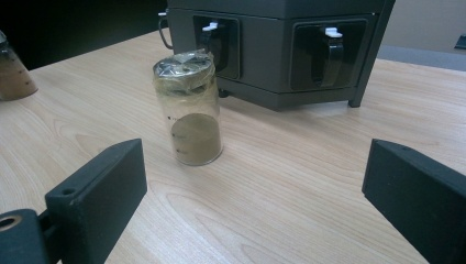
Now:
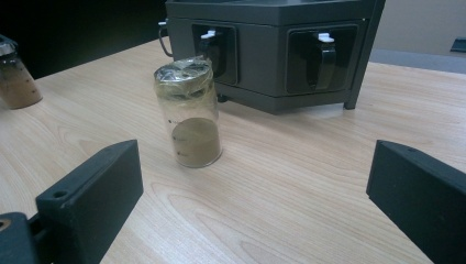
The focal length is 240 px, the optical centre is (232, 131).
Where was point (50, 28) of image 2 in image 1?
[46, 16]
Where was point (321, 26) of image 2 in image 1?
[329, 20]
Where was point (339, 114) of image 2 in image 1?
[343, 112]
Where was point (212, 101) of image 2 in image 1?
[214, 97]
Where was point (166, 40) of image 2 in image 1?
[166, 31]
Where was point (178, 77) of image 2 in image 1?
[178, 72]
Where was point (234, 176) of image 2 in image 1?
[235, 175]
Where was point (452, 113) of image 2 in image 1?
[460, 114]
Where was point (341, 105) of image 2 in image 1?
[345, 102]
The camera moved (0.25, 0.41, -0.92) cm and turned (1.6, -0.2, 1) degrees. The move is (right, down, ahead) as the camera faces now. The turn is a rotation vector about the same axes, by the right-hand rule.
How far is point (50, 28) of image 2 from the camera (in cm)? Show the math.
Same point in image 1: (46, 16)
Lens distortion: small
With the camera's turn undone = (46, 16) rotated by (-1.6, 0.2, -1) degrees = (48, 28)
Parallax in x = 48 − 50 = -2 px, too small to triangulate
Depth by eye ≈ 67.7 cm
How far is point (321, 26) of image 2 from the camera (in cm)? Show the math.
Same point in image 1: (329, 20)
Lens distortion: small
With the camera's turn undone = (329, 20) rotated by (-1.6, 0.2, -1) degrees = (327, 26)
Parallax in x = 327 − 321 = 6 px, too small to triangulate
Depth by eye ≈ 26.6 cm
